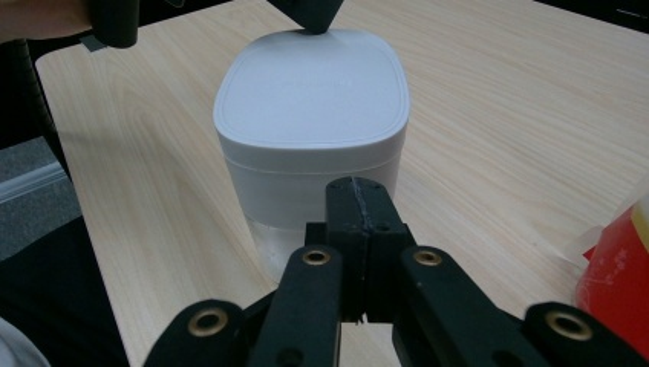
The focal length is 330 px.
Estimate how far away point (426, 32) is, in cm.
40.9
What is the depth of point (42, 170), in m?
1.06
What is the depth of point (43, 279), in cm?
27.5
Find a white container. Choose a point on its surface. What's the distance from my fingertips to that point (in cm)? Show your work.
Where the fingertips would meet: pixel (350, 202), depth ≈ 11.2 cm
White container: pixel (311, 106), depth ≈ 12.6 cm
Forward = object depth - fingertip depth = 12.6 - 11.2 = 1.4 cm
Right of the fingertips ≈ -1.4 cm
Down from the fingertips ≈ -3.6 cm
Distance = √(forward² + right² + down²) = √(1.4² + (-1.4)² + (-3.6)²) = 4.1 cm
